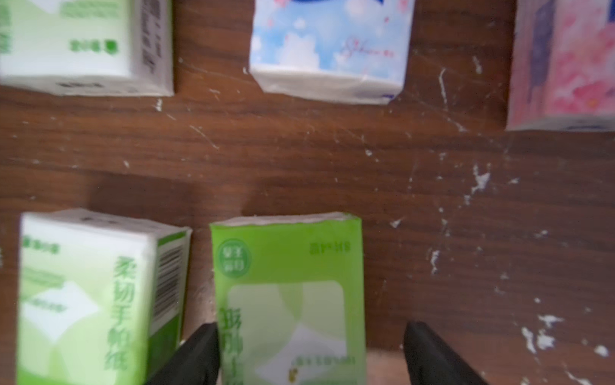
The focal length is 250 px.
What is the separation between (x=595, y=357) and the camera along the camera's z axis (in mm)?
111

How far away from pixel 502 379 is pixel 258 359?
107 millimetres

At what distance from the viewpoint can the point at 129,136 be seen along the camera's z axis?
11.1 centimetres

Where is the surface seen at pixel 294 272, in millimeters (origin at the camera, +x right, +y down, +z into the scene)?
(-5, 26, 87)

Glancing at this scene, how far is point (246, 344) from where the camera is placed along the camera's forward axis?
0.290 ft

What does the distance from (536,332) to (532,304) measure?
0.012m

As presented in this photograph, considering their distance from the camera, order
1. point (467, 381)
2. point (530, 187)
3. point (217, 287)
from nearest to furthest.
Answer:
point (467, 381) → point (217, 287) → point (530, 187)

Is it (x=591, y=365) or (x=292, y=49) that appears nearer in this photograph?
(x=292, y=49)

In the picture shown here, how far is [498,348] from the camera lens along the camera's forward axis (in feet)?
0.367

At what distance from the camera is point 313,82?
0.092 meters

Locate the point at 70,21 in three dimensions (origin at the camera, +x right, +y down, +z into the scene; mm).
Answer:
(-82, -55, 85)

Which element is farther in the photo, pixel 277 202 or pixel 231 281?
pixel 277 202

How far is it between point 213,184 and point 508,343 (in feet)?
0.467

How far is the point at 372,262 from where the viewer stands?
0.371 ft

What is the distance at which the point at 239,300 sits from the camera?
0.287 feet

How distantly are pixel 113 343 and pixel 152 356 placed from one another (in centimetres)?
1.5

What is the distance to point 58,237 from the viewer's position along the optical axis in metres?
0.091

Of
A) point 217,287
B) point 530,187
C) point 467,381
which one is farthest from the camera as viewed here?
point 530,187

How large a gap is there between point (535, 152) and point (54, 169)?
0.689ft

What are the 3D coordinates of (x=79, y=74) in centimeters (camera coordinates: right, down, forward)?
(-8.0, -3.9, 8.6)

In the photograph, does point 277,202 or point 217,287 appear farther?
point 277,202

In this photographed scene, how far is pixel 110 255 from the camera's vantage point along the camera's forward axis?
0.090 m

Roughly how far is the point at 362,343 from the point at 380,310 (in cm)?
2.9
